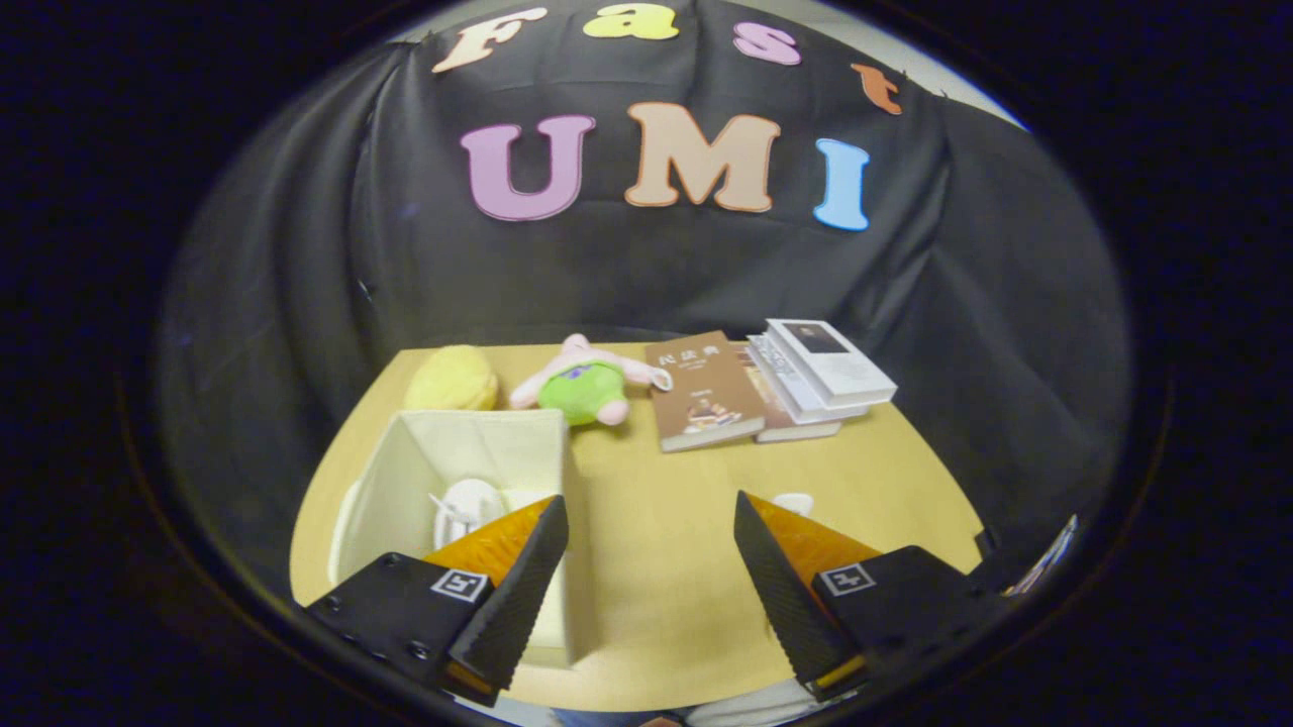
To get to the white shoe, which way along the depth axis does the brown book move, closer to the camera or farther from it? Closer.
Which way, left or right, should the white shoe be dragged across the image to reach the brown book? Right.
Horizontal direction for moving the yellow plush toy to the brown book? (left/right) Right.
